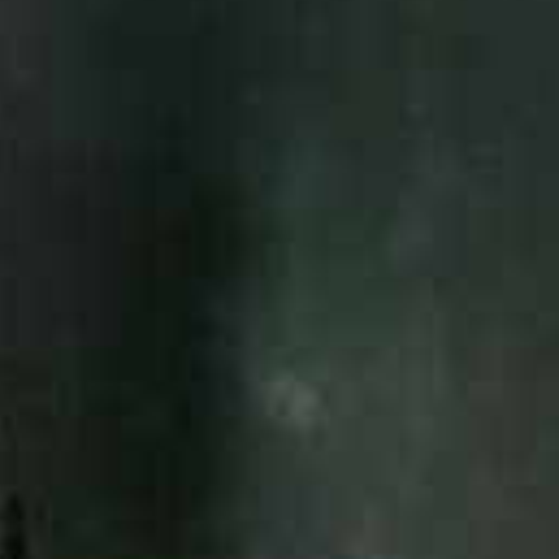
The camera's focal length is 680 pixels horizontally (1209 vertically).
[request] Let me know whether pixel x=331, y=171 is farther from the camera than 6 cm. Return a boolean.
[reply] True
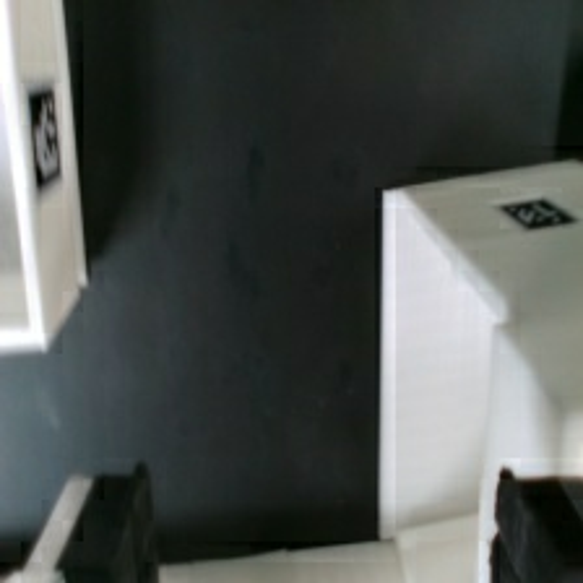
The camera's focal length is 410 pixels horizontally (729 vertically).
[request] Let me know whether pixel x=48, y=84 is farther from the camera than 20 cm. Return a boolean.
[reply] False
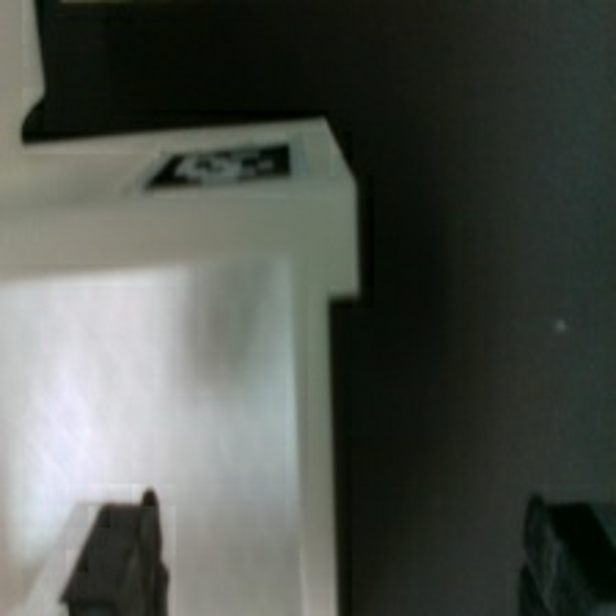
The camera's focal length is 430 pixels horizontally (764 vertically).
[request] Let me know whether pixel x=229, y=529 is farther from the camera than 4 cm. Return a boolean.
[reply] True
